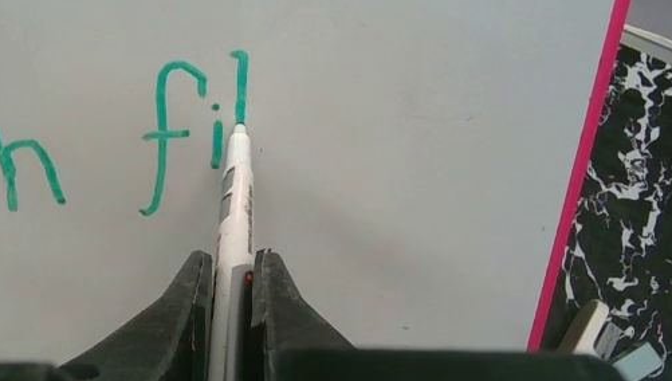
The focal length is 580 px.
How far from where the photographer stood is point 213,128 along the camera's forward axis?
0.205 meters

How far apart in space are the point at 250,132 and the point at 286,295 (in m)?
0.112

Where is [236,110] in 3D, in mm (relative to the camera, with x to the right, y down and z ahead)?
(-36, -28, 204)

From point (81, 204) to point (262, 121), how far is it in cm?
7.4

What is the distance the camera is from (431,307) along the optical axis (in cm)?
26.2

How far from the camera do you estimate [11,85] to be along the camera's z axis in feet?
0.598

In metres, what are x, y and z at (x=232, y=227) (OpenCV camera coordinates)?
(-0.027, 0.009, 0.146)

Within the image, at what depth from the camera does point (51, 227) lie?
0.206m

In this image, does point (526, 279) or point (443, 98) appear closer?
point (443, 98)

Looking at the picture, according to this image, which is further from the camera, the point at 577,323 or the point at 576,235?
the point at 576,235

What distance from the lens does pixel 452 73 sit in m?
0.217

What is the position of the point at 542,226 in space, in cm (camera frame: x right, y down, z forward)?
(8.7, 1.5, 25.8)

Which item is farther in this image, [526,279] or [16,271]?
[526,279]

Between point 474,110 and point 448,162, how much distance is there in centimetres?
2.2

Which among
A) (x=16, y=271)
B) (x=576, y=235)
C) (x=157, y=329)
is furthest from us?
(x=576, y=235)

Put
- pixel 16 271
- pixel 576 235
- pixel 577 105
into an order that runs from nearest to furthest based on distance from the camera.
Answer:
pixel 16 271
pixel 577 105
pixel 576 235

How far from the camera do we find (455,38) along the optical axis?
0.695 feet

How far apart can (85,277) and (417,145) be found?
13.9 cm

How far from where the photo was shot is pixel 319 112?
0.694 ft

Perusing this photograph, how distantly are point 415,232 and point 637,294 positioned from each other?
26.3 centimetres

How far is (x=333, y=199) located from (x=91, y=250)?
0.313 feet

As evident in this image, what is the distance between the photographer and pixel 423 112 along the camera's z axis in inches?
8.71

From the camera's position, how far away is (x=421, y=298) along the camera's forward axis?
0.259 meters
